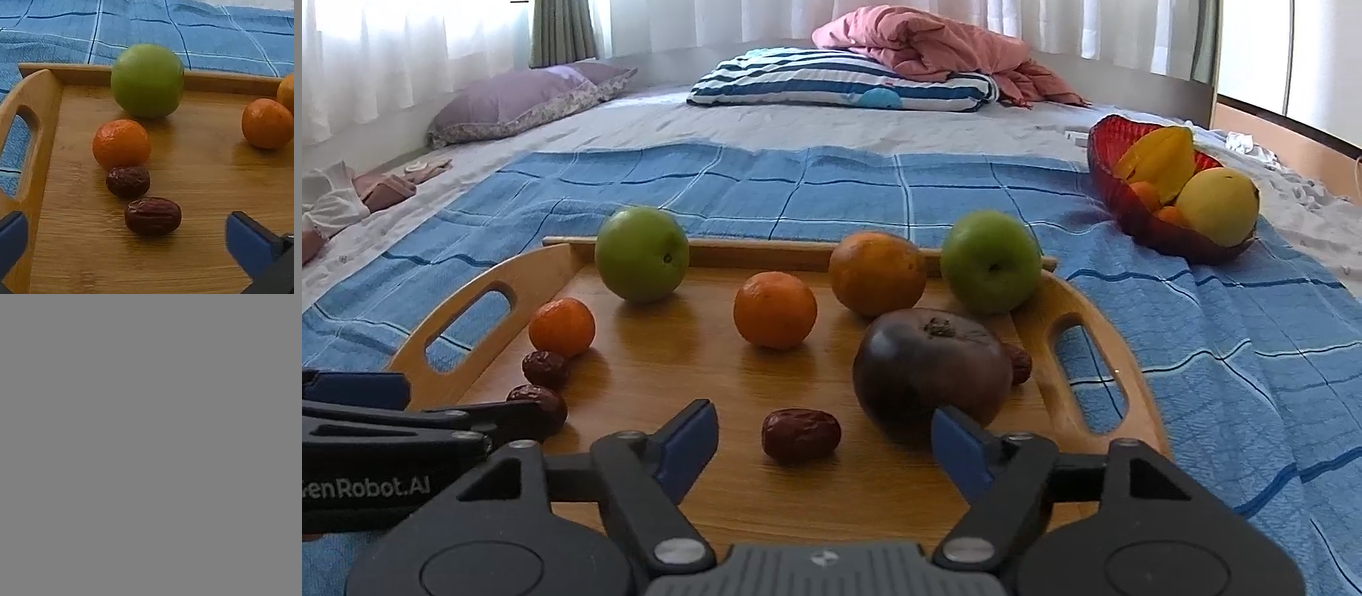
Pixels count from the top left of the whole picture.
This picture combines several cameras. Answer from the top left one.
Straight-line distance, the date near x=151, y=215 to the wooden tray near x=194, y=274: 39 mm.
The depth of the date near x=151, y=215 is 185 mm.
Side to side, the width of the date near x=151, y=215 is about 31 mm.
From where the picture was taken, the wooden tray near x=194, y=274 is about 176 mm away.
